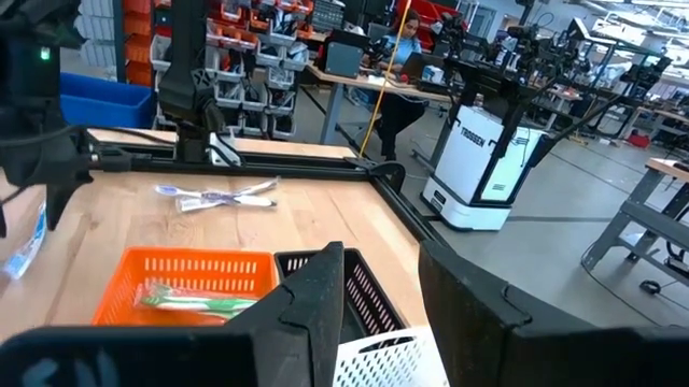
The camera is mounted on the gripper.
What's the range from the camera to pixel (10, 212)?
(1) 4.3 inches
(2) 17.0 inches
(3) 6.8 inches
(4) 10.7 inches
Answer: 2
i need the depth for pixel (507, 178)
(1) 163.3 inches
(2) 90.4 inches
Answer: 2
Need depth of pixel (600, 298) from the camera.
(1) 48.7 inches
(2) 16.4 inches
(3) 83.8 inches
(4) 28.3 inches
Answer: 3
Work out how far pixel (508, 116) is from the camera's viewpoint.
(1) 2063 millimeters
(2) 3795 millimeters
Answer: 1
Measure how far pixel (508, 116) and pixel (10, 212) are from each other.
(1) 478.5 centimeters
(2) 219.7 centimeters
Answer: 2
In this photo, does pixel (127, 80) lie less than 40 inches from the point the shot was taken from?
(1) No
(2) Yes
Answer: 1
